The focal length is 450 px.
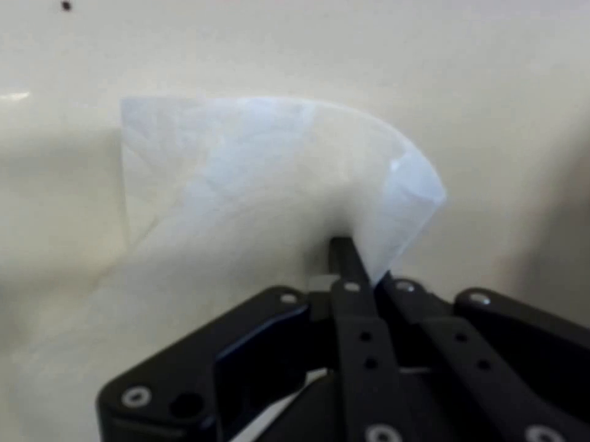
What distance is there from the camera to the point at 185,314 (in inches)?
6.61

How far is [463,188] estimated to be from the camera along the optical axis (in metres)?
0.176

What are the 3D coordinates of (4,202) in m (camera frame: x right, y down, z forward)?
(-0.093, -0.006, 0.139)

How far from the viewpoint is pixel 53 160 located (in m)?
0.137

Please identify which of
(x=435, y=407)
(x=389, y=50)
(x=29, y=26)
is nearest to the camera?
(x=435, y=407)

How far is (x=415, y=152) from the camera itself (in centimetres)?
15.9

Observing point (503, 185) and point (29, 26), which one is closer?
point (29, 26)

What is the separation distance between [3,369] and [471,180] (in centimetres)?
19.1

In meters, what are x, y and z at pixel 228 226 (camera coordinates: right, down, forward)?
(-0.024, 0.002, 0.158)

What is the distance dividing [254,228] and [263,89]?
4.8 centimetres

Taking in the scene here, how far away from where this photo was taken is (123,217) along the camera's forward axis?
150 millimetres

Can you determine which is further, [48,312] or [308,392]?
[48,312]

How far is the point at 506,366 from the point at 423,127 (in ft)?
0.309

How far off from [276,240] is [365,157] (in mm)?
43

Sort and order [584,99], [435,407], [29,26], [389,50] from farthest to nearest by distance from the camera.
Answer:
[584,99] → [389,50] → [29,26] → [435,407]

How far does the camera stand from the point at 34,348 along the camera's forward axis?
0.532ft

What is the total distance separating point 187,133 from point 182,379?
0.081m

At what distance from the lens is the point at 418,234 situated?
18.0 centimetres

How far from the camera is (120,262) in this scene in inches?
6.12

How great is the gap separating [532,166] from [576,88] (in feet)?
0.099

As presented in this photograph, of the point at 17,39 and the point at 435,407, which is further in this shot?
the point at 17,39

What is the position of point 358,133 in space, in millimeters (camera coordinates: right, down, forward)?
(21, -29, 153)

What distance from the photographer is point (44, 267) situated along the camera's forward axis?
15.1cm
